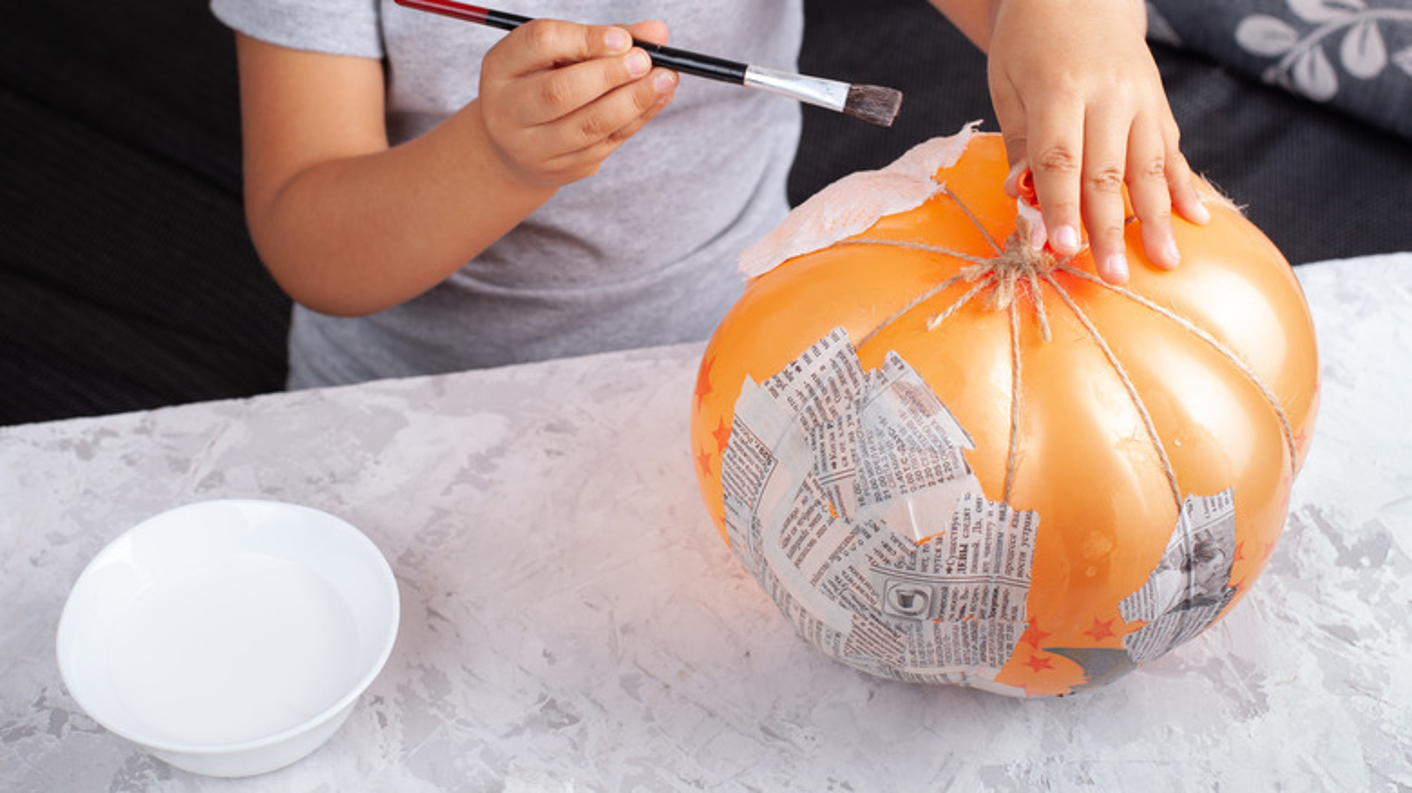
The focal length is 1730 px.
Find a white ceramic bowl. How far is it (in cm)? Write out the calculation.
Location: (228, 634)
Edges: (58, 663), (395, 601)
Size in the image = sqrt((395 - 58)^2 + (663 - 601)^2) = 343 px
True size ≈ 13.4 cm
Depth = focal length * true size / size in the image = 1730 * 13.4 / 343 = 67.6 cm
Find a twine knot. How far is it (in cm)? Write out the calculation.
Location: (1012, 267)
Edges: (985, 299), (1047, 248)
Size in the image = sqrt((1047 - 985)^2 + (299 - 248)^2) = 80 px
True size ≈ 2.9 cm
Depth = focal length * true size / size in the image = 1730 * 2.9 / 80 = 62.7 cm
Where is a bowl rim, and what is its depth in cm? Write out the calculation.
Location: (290, 730)
Edges: (62, 672), (399, 596)
Size in the image = sqrt((399 - 62)^2 + (672 - 596)^2) = 345 px
True size ≈ 13.6 cm
Depth = focal length * true size / size in the image = 1730 * 13.6 / 345 = 68.2 cm
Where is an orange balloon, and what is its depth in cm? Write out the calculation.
Location: (1007, 439)
Edges: (697, 460), (1311, 417)
Size in the image = sqrt((1311 - 697)^2 + (460 - 417)^2) = 616 px
True size ≈ 22.4 cm
Depth = focal length * true size / size in the image = 1730 * 22.4 / 616 = 62.9 cm
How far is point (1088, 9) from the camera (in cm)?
71.5
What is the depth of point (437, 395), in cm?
82.2
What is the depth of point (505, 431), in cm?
80.5
